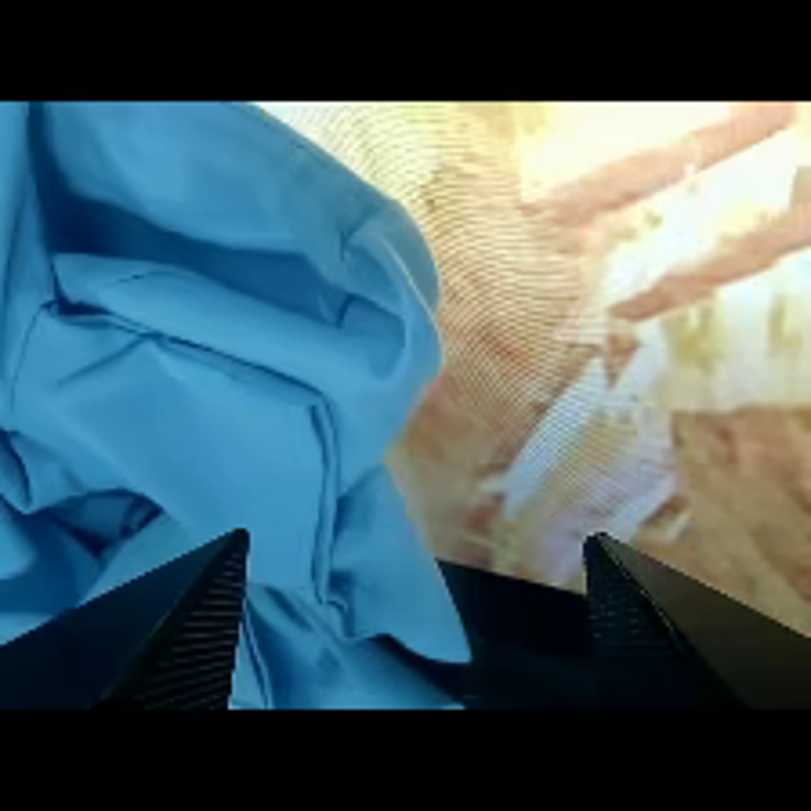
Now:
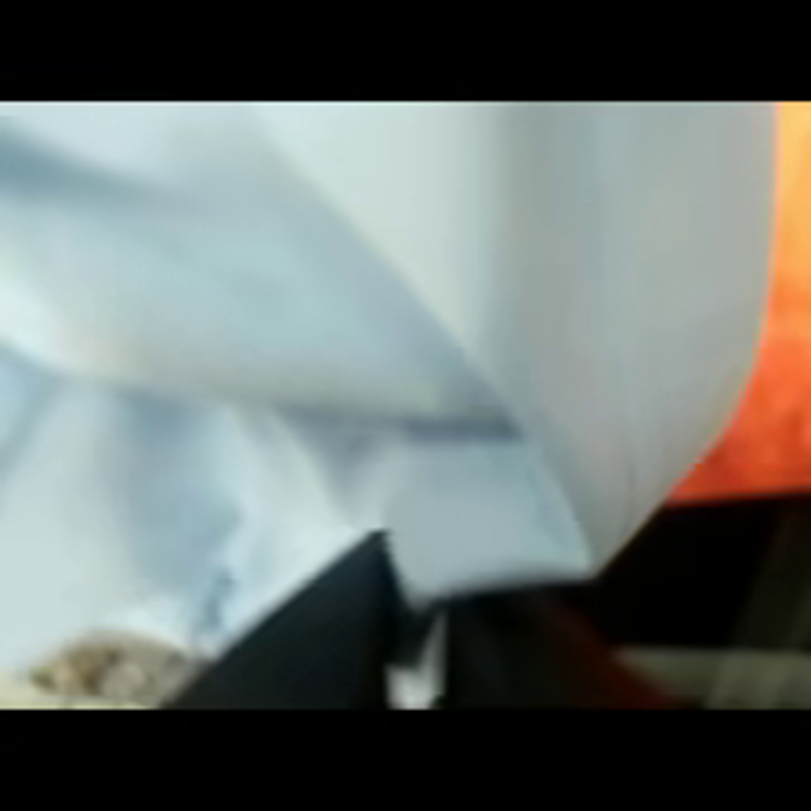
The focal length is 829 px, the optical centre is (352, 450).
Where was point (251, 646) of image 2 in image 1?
on the gripper
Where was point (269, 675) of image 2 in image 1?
on the gripper
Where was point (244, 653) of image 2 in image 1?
on the gripper
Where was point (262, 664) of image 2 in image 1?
on the gripper
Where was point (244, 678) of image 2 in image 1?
on the gripper
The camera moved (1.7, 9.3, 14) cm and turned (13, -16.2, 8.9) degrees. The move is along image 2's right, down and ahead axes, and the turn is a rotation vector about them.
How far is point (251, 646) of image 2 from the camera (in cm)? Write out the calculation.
Same point in image 1: it moves with the camera, so can't triangulate
Depth by eye: about 11.8 cm
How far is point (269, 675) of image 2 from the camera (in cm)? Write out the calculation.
Same point in image 1: it moves with the camera, so can't triangulate
Depth by eye: about 11.0 cm
